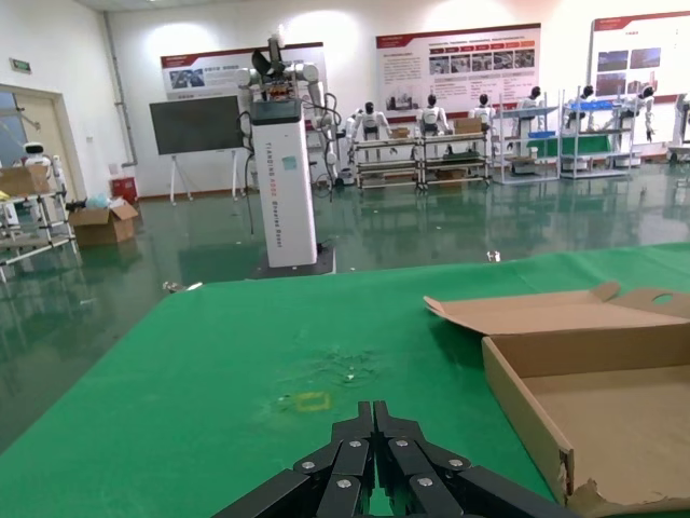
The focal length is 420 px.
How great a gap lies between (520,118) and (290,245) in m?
4.474

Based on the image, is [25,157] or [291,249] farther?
[25,157]

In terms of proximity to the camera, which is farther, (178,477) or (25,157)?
(25,157)

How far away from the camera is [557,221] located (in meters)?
3.888

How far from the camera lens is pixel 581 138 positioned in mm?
5542

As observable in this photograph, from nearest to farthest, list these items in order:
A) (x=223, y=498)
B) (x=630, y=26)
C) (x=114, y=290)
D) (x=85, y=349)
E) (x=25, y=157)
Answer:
(x=223, y=498)
(x=85, y=349)
(x=114, y=290)
(x=25, y=157)
(x=630, y=26)

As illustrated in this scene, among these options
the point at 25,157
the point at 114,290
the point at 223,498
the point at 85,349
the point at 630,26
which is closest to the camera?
the point at 223,498

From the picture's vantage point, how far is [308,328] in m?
0.682

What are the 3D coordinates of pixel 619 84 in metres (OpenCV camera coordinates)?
(4.097, -2.542, 6.179)

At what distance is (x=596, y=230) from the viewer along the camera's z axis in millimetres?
3573

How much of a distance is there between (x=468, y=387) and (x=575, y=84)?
718.4cm

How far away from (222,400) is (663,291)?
63.5 centimetres

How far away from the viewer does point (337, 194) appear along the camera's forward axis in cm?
566.6

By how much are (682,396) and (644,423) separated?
7.4 cm

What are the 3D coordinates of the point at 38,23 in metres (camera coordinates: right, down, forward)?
(-3.838, -2.950, 5.291)

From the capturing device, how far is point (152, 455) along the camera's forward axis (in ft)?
1.425

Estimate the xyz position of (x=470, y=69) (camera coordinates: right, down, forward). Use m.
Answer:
(1.919, -2.794, 6.278)

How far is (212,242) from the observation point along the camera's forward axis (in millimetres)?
4321

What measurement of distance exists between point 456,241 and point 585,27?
4822 millimetres

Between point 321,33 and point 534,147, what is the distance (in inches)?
135.86

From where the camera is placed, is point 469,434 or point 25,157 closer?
point 469,434

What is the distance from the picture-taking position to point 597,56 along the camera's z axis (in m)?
6.122

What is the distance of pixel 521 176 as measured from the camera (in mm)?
5905
